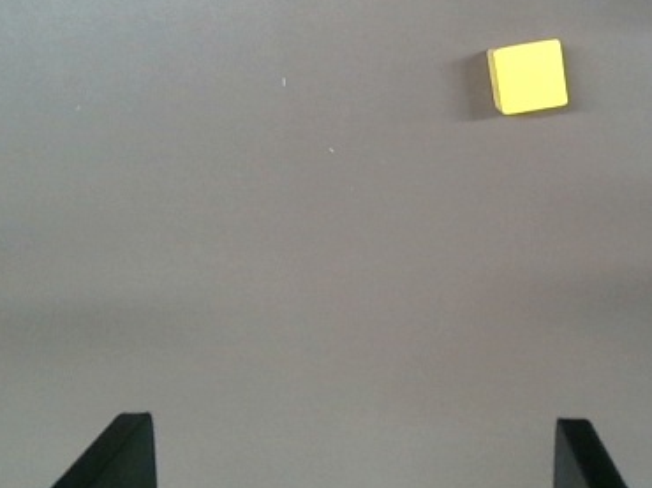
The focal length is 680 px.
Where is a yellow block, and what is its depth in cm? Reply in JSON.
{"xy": [529, 74], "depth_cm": 50.5}
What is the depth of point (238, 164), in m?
0.57
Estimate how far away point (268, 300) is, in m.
0.59
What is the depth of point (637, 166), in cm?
56.8
